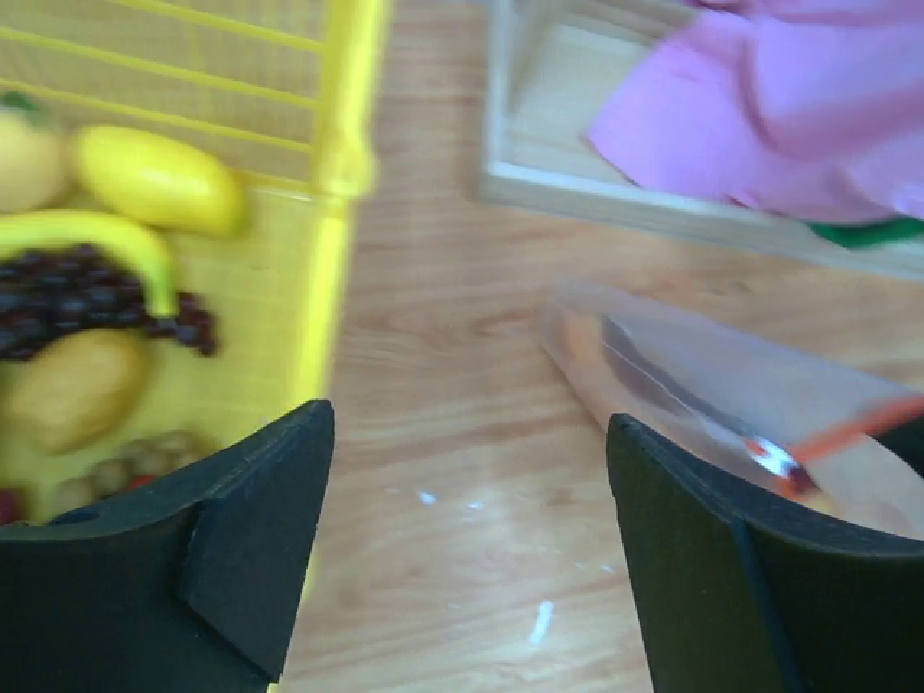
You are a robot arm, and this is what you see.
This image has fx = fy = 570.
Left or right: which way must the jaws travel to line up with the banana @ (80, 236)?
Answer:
Left
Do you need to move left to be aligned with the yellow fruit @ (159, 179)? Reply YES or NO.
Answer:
YES
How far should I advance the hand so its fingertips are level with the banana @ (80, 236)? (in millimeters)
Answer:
230 millimeters
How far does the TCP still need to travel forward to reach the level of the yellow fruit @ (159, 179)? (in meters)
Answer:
0.267 meters
